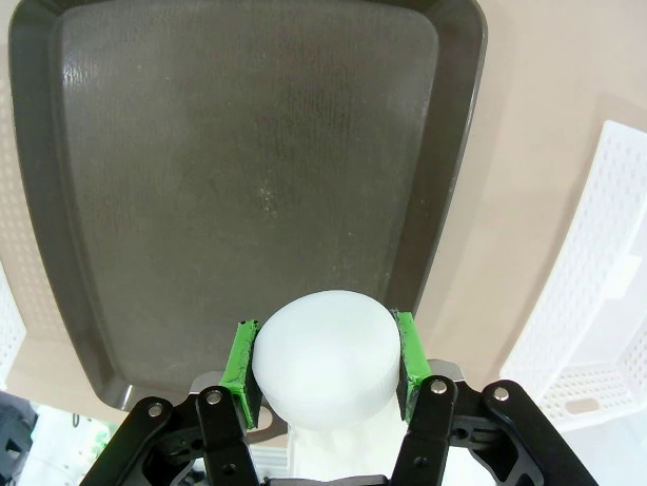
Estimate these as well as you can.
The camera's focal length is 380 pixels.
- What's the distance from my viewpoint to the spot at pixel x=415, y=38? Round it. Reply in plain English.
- In camera coordinates, the spot at pixel x=415, y=38 has a depth of 20 cm.
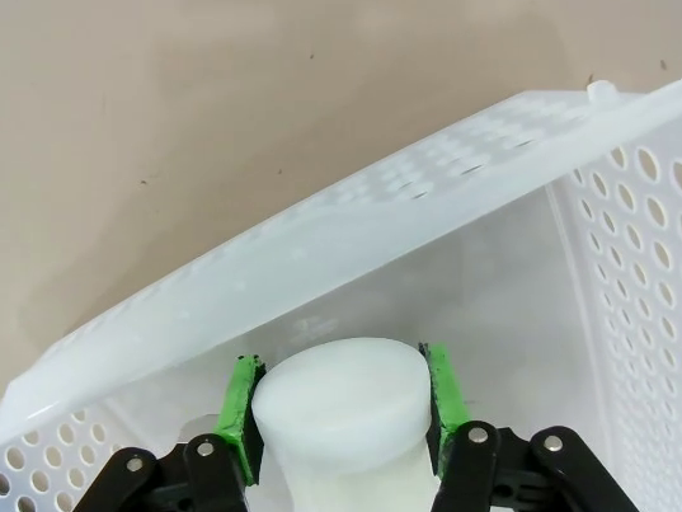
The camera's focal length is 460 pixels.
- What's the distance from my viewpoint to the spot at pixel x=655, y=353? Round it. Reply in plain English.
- In camera coordinates, the spot at pixel x=655, y=353 has a depth of 12 cm.
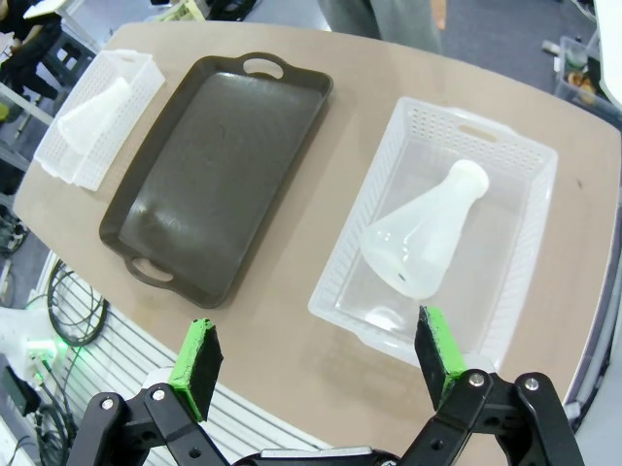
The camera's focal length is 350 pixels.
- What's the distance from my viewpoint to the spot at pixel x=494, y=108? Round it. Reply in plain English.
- In camera coordinates, the spot at pixel x=494, y=108 has a depth of 45 cm.
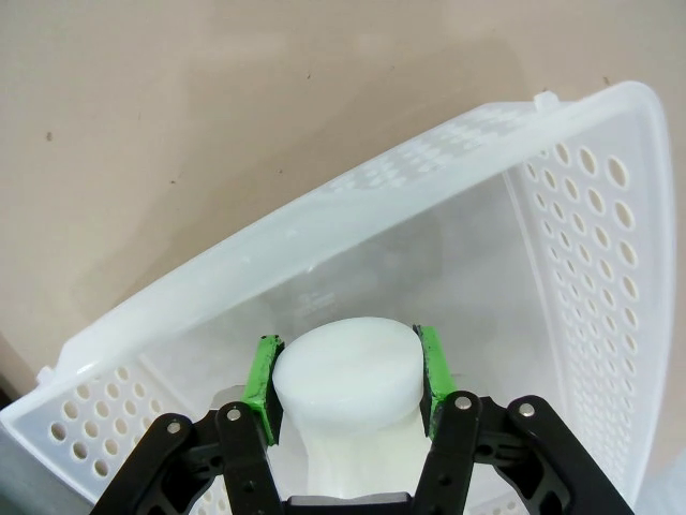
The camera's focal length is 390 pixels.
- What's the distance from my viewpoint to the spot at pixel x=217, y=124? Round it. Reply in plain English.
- In camera coordinates, the spot at pixel x=217, y=124 has a depth of 12 cm.
